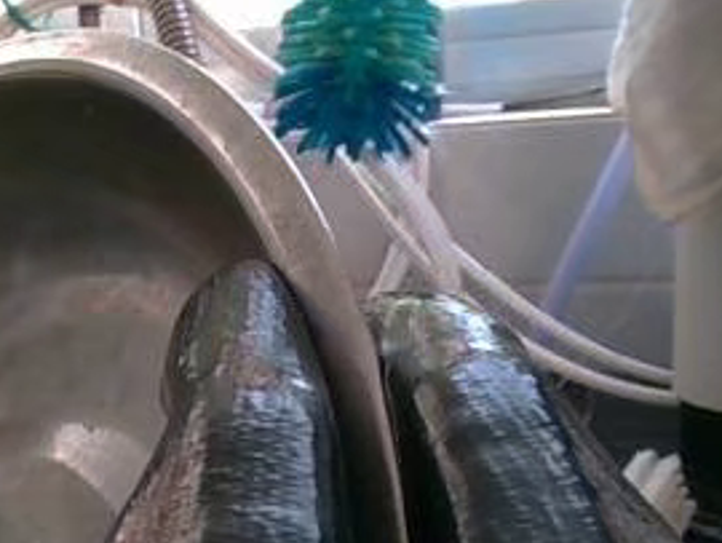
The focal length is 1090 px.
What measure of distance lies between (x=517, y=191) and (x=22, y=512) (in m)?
0.345

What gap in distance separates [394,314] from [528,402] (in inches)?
0.80

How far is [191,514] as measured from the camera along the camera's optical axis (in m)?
0.063

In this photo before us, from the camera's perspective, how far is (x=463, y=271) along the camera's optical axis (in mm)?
419

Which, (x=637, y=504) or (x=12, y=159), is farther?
(x=12, y=159)

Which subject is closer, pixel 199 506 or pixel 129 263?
pixel 199 506

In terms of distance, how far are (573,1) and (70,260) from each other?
40.3 cm

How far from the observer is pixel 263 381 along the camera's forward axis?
0.075 metres

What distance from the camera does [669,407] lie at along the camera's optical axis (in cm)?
41.3

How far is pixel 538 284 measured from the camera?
1.596ft

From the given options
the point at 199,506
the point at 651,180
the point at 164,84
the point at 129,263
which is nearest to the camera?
the point at 199,506

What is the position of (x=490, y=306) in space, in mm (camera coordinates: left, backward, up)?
(-51, -435, -15)

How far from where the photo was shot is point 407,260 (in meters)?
0.435

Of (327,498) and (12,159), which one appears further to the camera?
(12,159)

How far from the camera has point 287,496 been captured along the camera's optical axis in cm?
6.4

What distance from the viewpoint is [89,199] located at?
16.3cm

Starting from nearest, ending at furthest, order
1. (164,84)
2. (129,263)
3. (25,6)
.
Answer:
(164,84) → (129,263) → (25,6)

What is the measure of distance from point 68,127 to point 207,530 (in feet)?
0.347

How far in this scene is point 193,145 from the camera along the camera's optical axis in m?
0.121

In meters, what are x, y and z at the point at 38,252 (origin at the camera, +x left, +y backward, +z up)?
(0.053, -0.174, 0.003)

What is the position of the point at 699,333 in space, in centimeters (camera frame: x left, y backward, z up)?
(-10.4, -34.5, -2.0)

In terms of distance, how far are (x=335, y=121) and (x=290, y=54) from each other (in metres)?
0.026

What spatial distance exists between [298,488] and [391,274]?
39.1 cm
